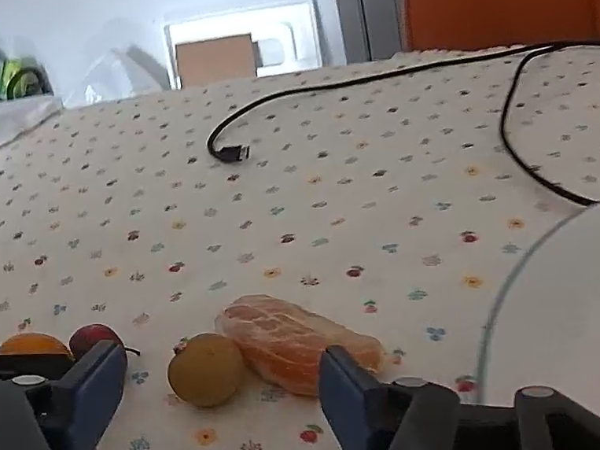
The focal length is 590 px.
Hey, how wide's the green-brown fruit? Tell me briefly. I'd estimate 2.9 cm.
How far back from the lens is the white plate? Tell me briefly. Around 17.6 cm.
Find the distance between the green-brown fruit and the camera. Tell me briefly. I'd say 20.1 cm.
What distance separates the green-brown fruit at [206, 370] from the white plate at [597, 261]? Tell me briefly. It's about 14.5 cm.
